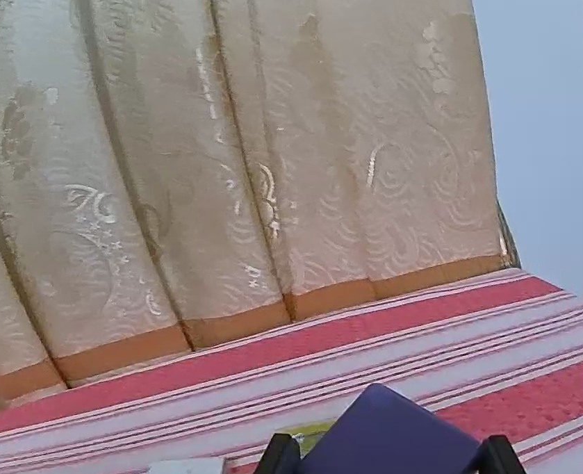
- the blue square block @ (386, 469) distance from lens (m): 0.096
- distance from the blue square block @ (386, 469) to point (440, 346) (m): 0.243
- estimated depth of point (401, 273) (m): 0.435
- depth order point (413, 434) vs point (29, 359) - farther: point (29, 359)
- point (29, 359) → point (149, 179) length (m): 0.227
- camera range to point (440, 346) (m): 0.318
